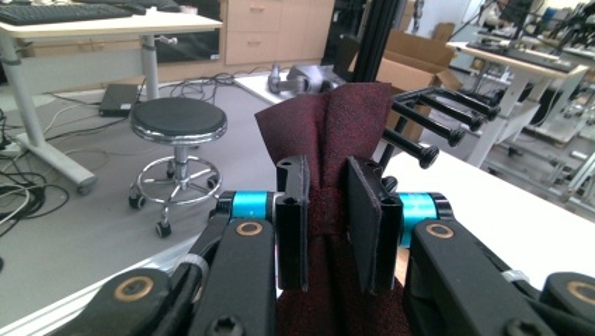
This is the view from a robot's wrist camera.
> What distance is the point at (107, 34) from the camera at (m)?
1.01m
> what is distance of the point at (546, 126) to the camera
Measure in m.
2.76m
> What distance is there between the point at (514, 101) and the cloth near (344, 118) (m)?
1.95m
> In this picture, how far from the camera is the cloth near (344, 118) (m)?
0.12m
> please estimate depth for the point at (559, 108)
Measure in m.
2.84m
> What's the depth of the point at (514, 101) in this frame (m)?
1.65m
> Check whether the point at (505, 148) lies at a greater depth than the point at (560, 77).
yes
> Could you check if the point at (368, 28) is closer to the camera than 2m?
yes
